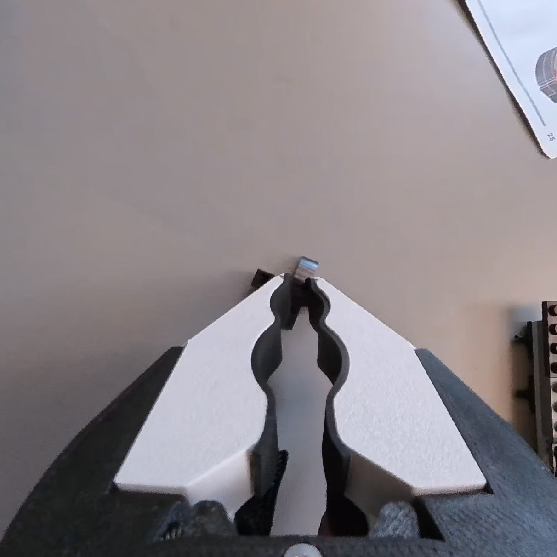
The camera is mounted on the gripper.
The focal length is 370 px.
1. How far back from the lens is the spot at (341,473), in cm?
6.9 cm, roughly.
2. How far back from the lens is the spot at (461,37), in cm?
18.6 cm, roughly.
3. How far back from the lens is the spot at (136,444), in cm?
7.0 cm, roughly.
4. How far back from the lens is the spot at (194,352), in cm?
9.4 cm, roughly.
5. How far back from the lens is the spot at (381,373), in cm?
8.5 cm, roughly.
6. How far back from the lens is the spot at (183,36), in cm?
18.6 cm, roughly.
